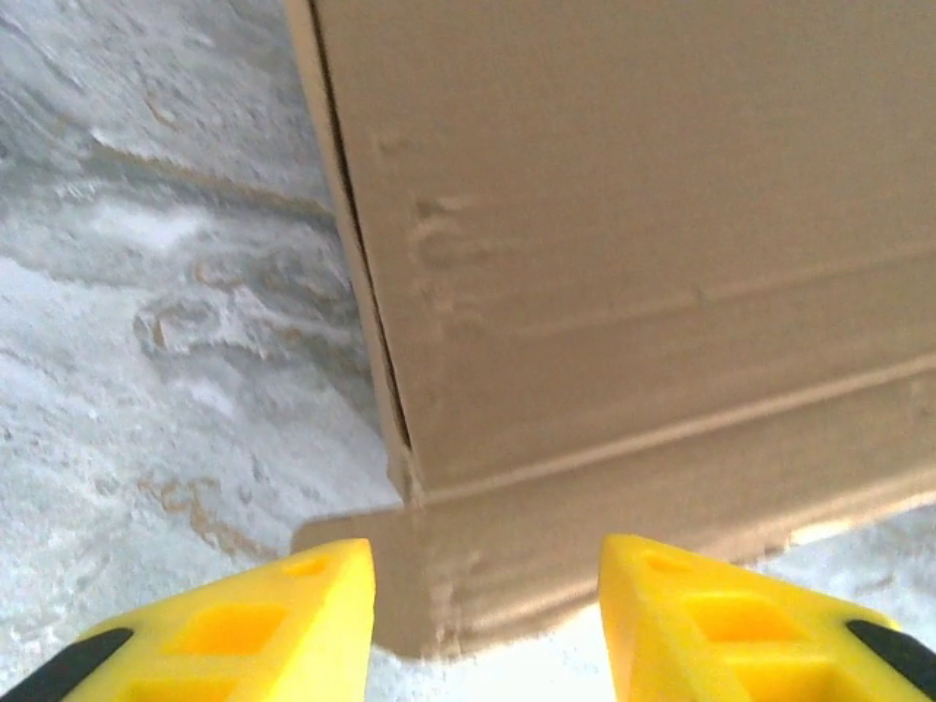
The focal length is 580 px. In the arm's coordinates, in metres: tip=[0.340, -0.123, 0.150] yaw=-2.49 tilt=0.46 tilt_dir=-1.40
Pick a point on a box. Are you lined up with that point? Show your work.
Box: pixel (658, 391)
Spot straight below the gripper: (424, 462)
Gap right in the picture ~ 0.075 m
Gap up in the picture ~ 0.019 m
Picture right, in the arm's axes = (cos(yaw), sin(yaw)) = (cos(-2.49), sin(-2.49)) = (-0.795, -0.606)
Picture up, in the arm's axes = (-sin(yaw), cos(yaw)) = (0.606, -0.795)
Move = gap right * picture right + gap up * picture up = 0.075 * (-0.795, -0.606) + 0.019 * (0.606, -0.795) = (-0.048, -0.061) m
Goal = tip + move = (0.340, -0.123) + (-0.048, -0.061) = (0.292, -0.184) m
Distance to move = sqrt((-0.048)**2 + (-0.061)**2) = 0.078 m
Lined up (within 0.02 m)? 0.078 >= 0.02, so no
